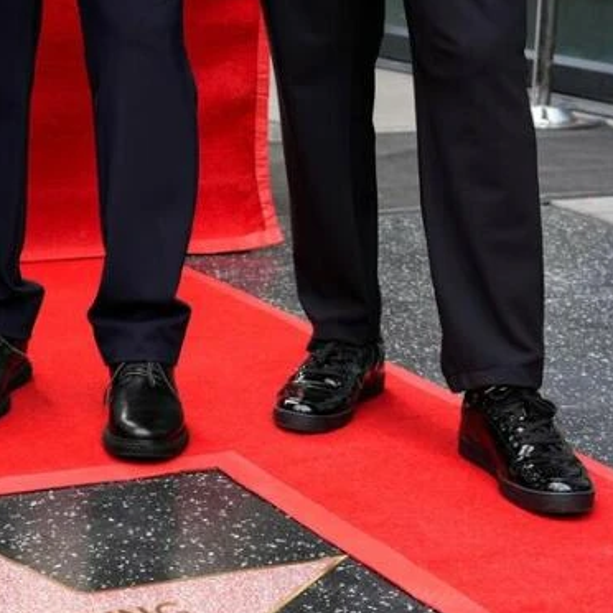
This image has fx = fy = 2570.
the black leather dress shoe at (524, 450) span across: 0.11 m.
